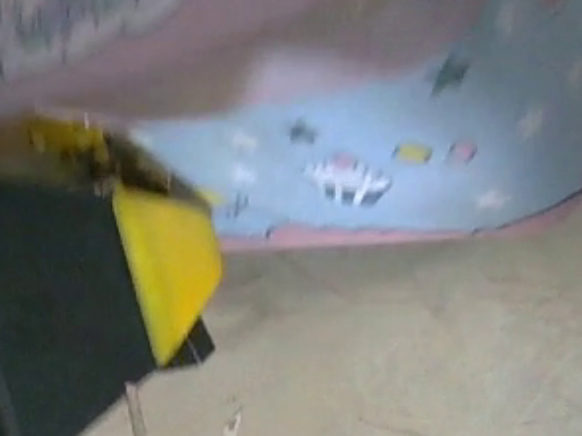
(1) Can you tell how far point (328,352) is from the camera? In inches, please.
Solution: Approximately 8.6 in.
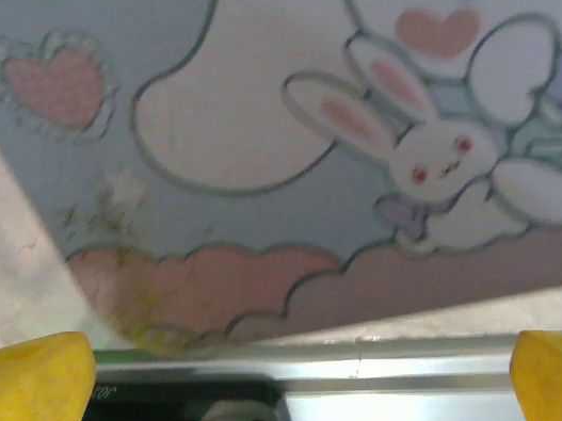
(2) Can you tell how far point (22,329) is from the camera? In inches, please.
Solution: Approximately 7.9 in.
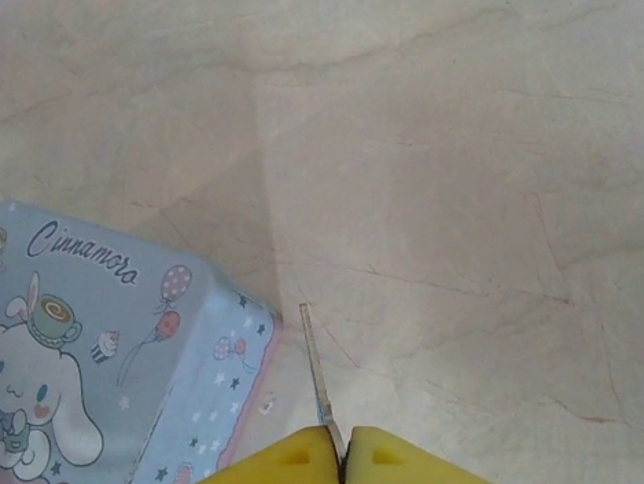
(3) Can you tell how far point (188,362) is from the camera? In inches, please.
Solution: Approximately 9.1 in.
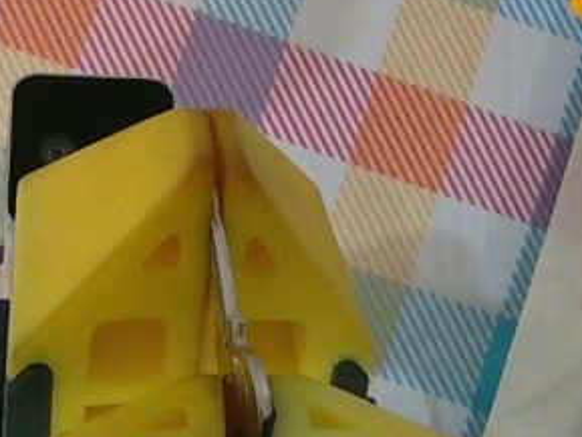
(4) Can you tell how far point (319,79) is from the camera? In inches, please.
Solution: Approximately 28.3 in.
